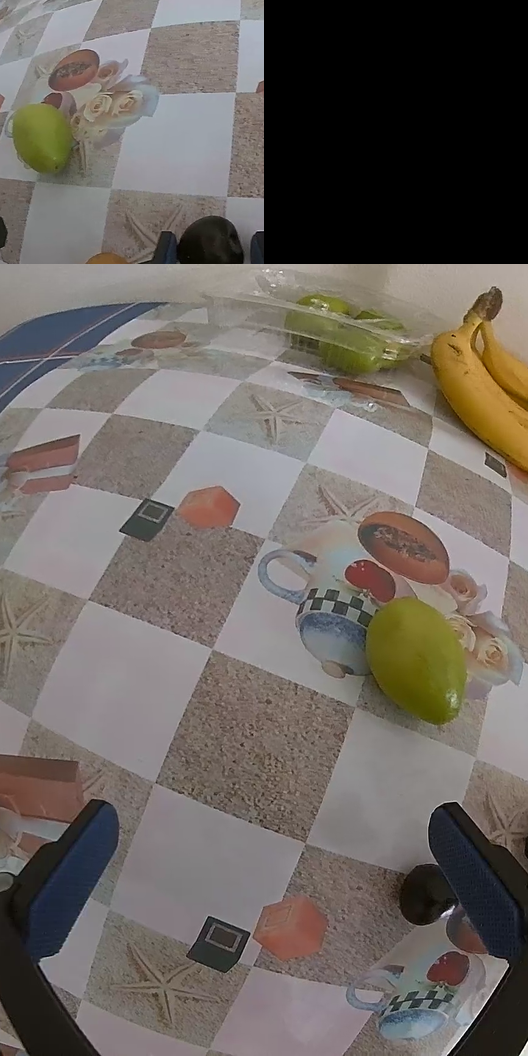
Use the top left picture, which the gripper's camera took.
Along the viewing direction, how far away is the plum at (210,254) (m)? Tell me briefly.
The plum at (210,254) is at a depth of 0.10 m.
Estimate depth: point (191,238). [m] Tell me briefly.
Point (191,238) is at a depth of 0.11 m.
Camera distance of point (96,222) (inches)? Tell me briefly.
Point (96,222) sits 6 in from the camera.
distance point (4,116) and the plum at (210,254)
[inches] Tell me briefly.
Measured point to point, point (4,116) and the plum at (210,254) are 9 in apart.
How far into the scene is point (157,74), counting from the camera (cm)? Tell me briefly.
From the viewpoint of this photo, point (157,74) is 18 cm away.
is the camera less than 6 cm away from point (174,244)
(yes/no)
no
